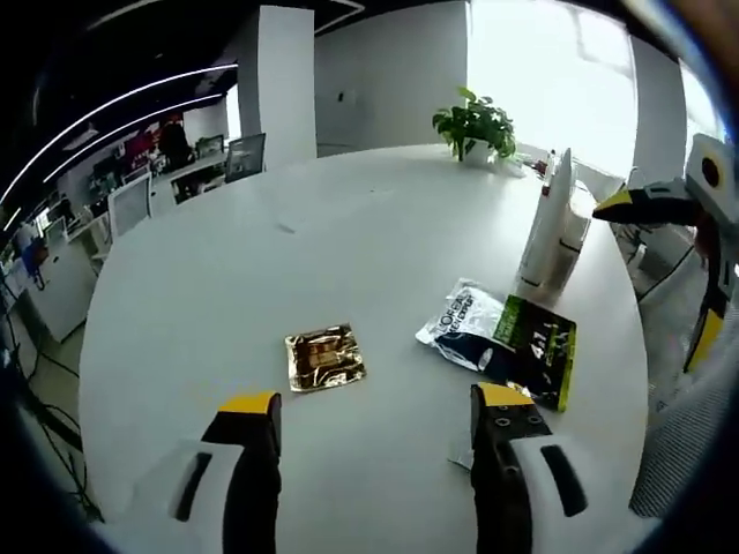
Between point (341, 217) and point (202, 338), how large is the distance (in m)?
0.310

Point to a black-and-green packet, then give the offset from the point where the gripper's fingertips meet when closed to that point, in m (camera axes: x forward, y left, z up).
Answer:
(506, 335), offset (0.085, -0.131, -0.007)

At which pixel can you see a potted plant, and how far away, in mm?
[476,121], 771 mm

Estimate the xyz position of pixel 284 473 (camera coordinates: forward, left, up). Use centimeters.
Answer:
(11.8, 6.2, -13.5)

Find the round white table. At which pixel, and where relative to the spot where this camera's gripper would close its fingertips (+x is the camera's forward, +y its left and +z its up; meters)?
(345, 230), offset (0.267, 0.044, 0.126)

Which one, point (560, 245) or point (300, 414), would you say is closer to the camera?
point (300, 414)

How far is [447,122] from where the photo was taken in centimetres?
85.3

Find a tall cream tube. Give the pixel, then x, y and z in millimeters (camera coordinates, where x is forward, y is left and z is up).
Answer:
[545,225], at (192, -167, 50)

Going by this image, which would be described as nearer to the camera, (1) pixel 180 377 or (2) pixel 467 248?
(1) pixel 180 377

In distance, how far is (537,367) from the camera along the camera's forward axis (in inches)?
7.01

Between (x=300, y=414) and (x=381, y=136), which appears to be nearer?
(x=300, y=414)

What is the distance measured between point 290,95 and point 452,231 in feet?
9.442

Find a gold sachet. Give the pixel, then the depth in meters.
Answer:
[325, 358], 0.200 meters

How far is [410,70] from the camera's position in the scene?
2004 millimetres

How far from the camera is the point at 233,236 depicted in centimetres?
39.5

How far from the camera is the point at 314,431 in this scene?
148 mm

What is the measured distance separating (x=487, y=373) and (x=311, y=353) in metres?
0.155

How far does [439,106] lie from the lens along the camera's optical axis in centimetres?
207.7

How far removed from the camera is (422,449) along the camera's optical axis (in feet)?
0.447

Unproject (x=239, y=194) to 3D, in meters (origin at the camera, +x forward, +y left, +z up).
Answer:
(0.614, 0.399, 0.244)

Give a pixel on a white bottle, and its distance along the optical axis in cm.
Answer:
(573, 230), 19.0 cm

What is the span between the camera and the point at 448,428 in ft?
0.484

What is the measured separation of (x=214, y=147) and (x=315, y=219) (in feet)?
12.209
